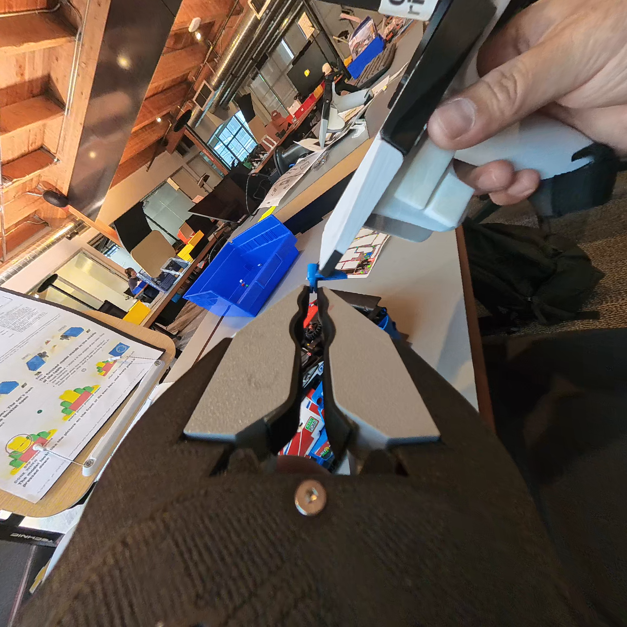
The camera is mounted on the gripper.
farthest of the clipboard at pixel (68, 390) and the blue bin at pixel (244, 271):
the blue bin
Euclidean distance the clipboard at pixel (68, 390) to the spot at pixel (556, 508):
68.8 cm
depth order the spot at pixel (60, 360) vs the spot at pixel (625, 409) - farther:
the spot at pixel (60, 360)
the sticker sheet at pixel (363, 254) → the spot at pixel (583, 325) length:
77.8 cm
the spot at pixel (319, 390) distance to camera:
20.7 cm
the sticker sheet at pixel (363, 254) depth from viewpoint:
39.4 cm
